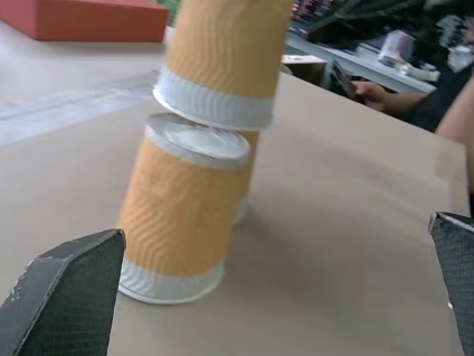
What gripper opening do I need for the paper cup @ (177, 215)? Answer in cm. Roughly 5.8 centimeters.
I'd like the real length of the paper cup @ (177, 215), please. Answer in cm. Roughly 9.5 centimeters.
